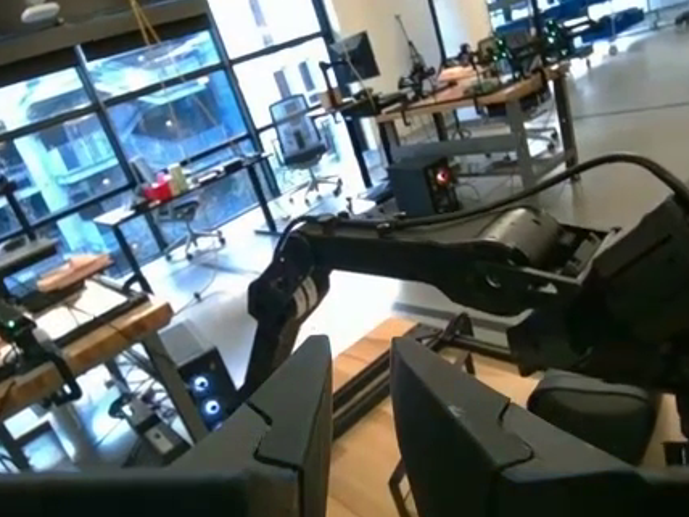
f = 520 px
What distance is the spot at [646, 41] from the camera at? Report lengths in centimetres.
535 centimetres, roughly.
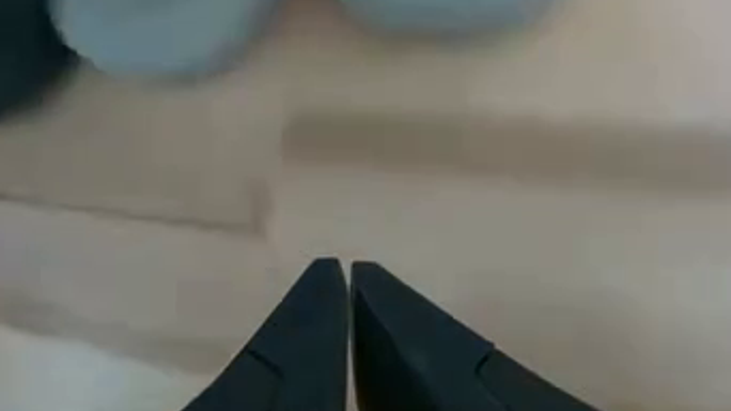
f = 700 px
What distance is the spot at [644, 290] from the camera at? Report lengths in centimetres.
19 centimetres, roughly.
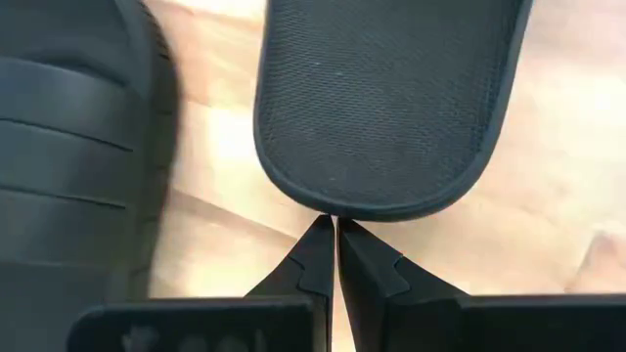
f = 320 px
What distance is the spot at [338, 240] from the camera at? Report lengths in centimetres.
9 centimetres, roughly.
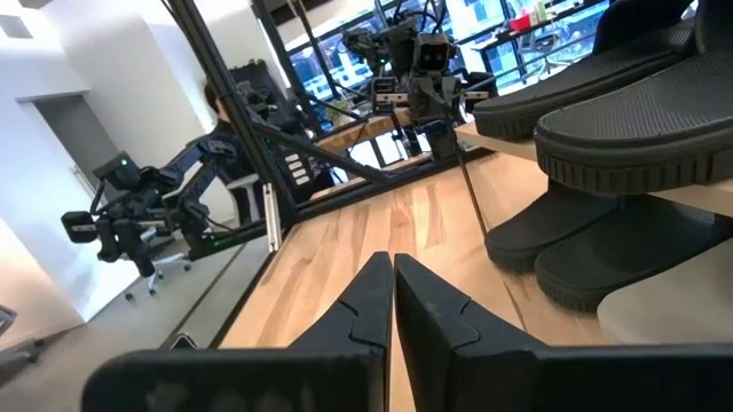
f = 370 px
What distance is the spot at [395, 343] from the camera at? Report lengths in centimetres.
35 centimetres, roughly.
